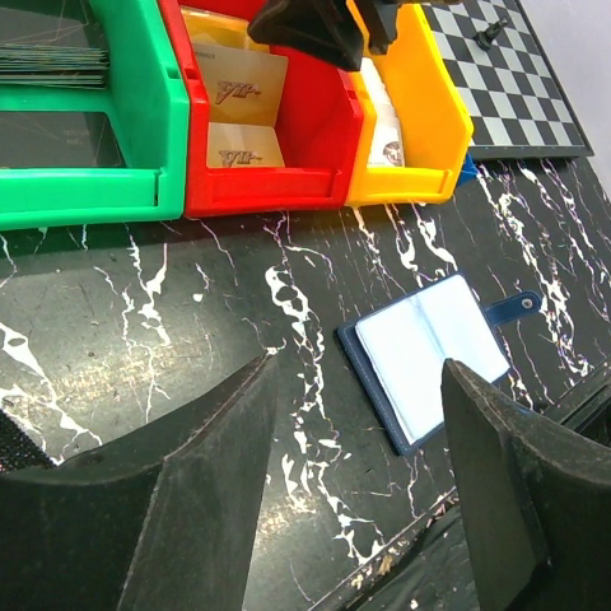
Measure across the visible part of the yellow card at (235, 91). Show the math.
Physical size ≈ 4.8 cm
Opposite edges: (231, 121), (241, 49)
Size in pixels = √((241 − 231)² + (121 − 49)²) = 73 px
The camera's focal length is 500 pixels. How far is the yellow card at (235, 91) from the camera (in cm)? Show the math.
Depth = focal length × physical size / size in pixels = 500 × 4.8 / 73 = 32.9 cm
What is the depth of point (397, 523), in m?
0.339
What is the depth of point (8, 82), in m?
0.274
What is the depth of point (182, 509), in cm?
7.4
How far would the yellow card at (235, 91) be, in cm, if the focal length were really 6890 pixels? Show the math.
Depth = focal length × physical size / size in pixels = 6890 × 4.8 / 73 = 453.0 cm
